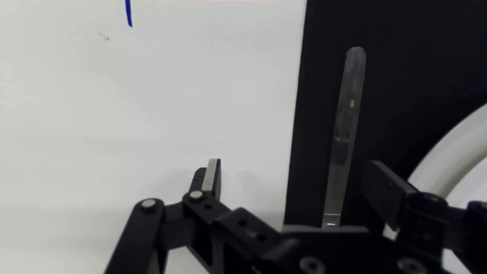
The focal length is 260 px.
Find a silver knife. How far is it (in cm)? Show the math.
Location: (344, 131)
Edges: (333, 136), (355, 139)
Size in pixels = √((355 − 333)² + (139 − 136)²) = 22 px
True size ≈ 1.5 cm
Distance from the camera = focal length × true size ÷ size in pixels = 260 × 1.5 ÷ 22 = 17.7 cm
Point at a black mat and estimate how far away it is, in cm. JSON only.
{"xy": [403, 56], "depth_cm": 16.3}
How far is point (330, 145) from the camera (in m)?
0.175
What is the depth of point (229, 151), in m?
0.173
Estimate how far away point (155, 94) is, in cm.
16.3
